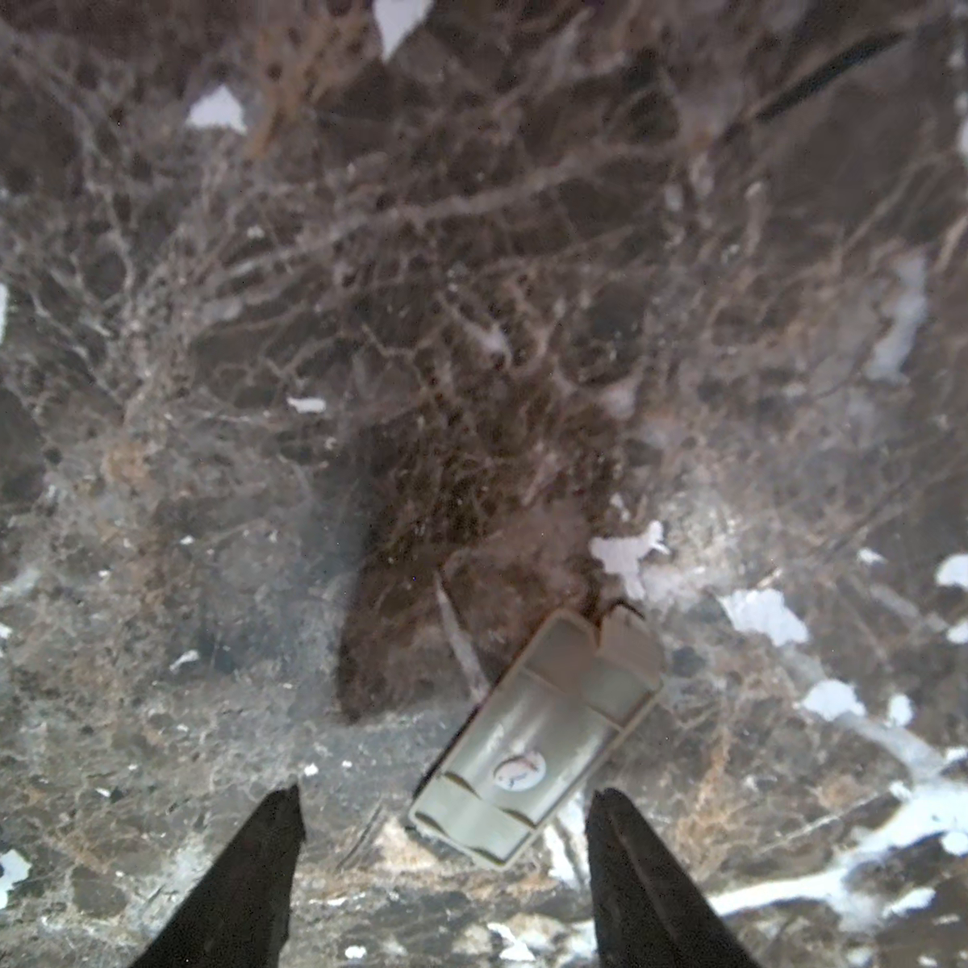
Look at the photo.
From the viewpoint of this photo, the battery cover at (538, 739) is 10 cm away.
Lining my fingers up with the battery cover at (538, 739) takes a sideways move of 2 cm to the right.
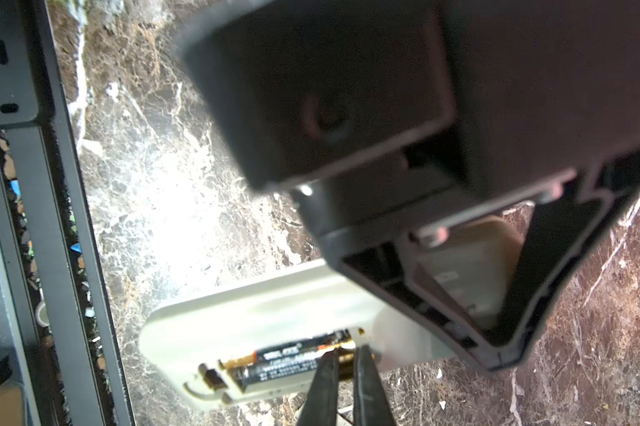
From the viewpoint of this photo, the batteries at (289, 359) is 9 cm away.
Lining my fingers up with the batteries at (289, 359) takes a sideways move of 2 cm to the left.
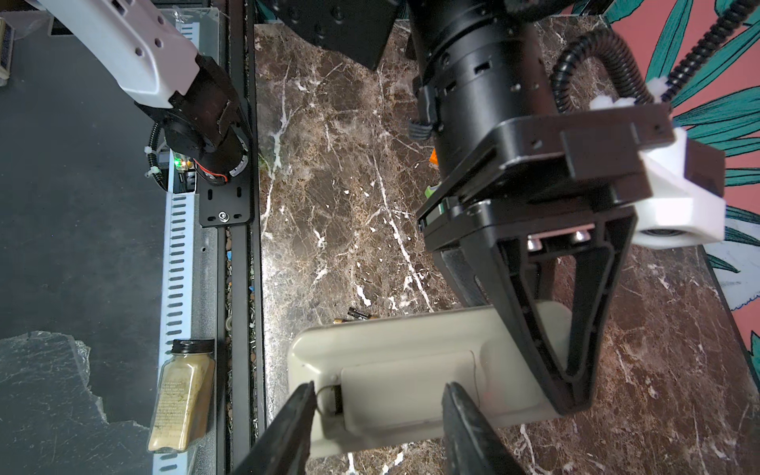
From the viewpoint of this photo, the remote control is 11 cm away.
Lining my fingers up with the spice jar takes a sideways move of 21 cm to the left.
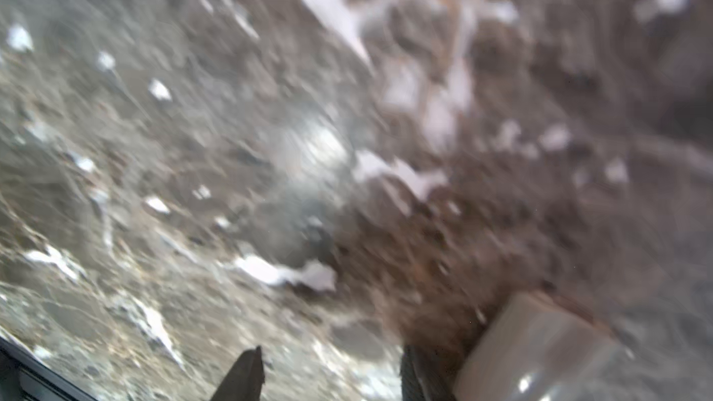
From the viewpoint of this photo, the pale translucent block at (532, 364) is 8 cm away.
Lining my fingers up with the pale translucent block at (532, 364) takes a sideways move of 5 cm to the right.
